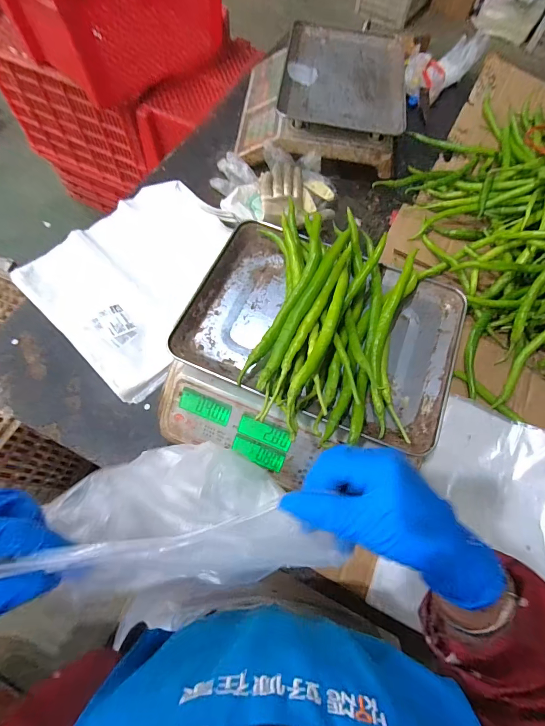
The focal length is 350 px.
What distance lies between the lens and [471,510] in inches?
18.70

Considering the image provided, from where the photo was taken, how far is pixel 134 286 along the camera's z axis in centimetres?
57.9

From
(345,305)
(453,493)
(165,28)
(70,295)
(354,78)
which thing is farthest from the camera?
(165,28)

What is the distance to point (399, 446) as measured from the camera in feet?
1.270

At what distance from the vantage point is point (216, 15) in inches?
43.04

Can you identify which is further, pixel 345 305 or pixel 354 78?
pixel 354 78

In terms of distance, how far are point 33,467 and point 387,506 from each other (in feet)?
2.915

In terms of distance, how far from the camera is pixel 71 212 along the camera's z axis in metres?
1.679

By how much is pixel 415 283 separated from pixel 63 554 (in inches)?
17.59

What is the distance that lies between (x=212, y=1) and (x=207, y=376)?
1258 mm

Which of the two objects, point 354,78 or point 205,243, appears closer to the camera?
point 205,243

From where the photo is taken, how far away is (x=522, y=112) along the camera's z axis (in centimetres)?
76.8

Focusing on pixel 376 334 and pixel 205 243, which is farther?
pixel 205 243

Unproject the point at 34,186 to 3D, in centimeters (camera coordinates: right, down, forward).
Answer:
(-110.8, -82.4, 164.8)

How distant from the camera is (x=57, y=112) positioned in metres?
1.233

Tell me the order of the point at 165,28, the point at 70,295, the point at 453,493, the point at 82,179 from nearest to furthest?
the point at 453,493 → the point at 70,295 → the point at 165,28 → the point at 82,179

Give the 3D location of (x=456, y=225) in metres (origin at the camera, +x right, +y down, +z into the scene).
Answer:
(0.346, -0.258, 0.663)

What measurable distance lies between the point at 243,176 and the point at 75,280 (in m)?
0.357

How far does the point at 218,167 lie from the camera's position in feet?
2.274

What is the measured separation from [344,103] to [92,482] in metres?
0.764

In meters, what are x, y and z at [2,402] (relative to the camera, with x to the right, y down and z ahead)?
(-0.389, 0.057, 0.509)

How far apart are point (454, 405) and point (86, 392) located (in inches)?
21.16

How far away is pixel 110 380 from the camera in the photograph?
51.1cm
